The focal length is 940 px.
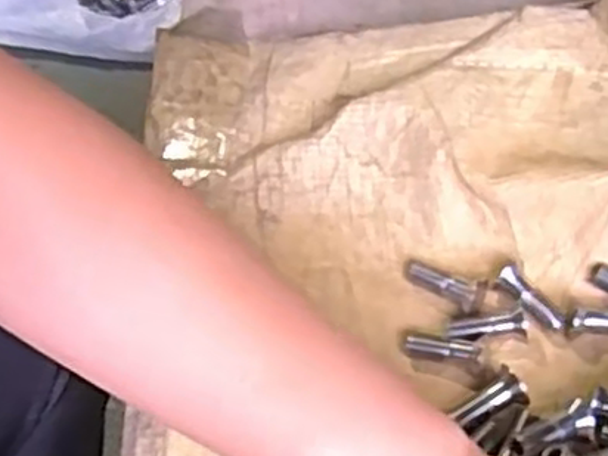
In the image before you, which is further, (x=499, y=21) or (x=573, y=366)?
(x=499, y=21)

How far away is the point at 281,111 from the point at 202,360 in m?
0.231

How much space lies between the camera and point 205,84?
50.3 centimetres

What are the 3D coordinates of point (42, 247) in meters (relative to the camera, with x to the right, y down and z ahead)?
(-0.074, 0.005, 0.273)

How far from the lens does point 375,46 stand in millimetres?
499

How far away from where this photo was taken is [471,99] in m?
0.456

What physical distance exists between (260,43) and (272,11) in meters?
0.046

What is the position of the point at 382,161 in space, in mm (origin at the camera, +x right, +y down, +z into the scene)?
(38, -32, 455)

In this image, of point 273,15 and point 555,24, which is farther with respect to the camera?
point 273,15

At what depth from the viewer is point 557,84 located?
1.522ft

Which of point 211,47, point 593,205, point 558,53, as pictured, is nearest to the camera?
point 593,205

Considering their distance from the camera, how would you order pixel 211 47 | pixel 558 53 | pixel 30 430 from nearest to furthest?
pixel 30 430 < pixel 558 53 < pixel 211 47

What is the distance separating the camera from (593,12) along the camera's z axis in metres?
0.490

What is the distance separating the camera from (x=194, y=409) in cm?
27.7

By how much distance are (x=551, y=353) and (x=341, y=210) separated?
11.9cm

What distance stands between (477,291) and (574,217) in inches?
2.23

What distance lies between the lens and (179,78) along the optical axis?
0.506 meters

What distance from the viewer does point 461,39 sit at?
479mm

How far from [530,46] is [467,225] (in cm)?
10.2

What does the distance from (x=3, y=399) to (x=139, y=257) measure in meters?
0.118

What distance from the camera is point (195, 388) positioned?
0.894 feet

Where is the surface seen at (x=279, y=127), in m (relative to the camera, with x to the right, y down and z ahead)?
(-0.012, -0.050, 0.471)

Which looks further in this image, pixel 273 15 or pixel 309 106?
pixel 273 15
